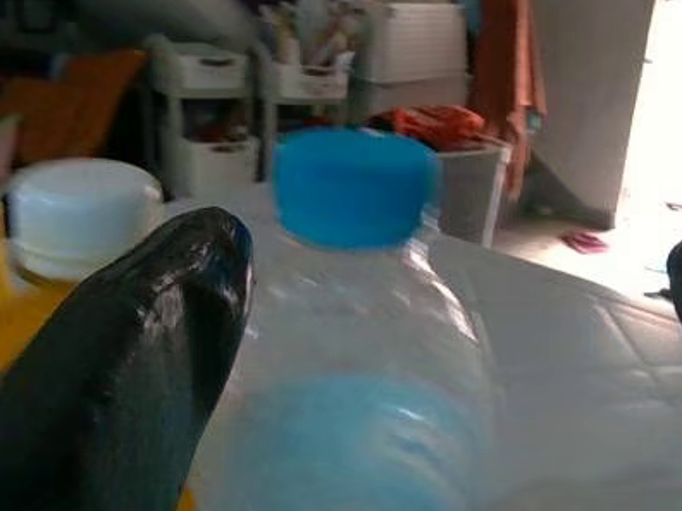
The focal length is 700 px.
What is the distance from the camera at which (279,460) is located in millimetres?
133

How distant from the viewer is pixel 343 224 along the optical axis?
0.128 metres

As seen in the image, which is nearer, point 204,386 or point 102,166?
point 204,386

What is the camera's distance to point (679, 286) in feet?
0.310

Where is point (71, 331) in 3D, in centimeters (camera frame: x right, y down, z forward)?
(-2.6, 0.7, 7.0)

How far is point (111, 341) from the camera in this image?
68 millimetres

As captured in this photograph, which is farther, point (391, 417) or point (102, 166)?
point (102, 166)

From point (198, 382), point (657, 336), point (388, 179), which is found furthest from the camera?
point (657, 336)

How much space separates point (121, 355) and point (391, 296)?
0.072 m

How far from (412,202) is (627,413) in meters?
0.359

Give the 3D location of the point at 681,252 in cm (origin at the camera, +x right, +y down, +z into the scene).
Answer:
(4.9, 0.0, 9.5)

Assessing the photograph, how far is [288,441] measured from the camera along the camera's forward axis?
0.437 feet

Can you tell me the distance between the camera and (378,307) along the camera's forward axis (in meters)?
0.132

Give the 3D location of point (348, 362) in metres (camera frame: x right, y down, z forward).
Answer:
(0.002, 0.020, 0.131)

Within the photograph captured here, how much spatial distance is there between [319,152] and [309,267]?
22 mm

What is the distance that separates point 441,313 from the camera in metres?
0.141

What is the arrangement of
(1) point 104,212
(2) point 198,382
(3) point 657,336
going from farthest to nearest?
(3) point 657,336 → (1) point 104,212 → (2) point 198,382

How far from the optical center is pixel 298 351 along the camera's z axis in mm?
132

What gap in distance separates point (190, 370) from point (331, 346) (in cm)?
5.3

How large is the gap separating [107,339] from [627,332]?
0.524 metres

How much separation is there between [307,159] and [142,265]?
54 mm

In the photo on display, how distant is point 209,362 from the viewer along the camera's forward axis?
8.6cm
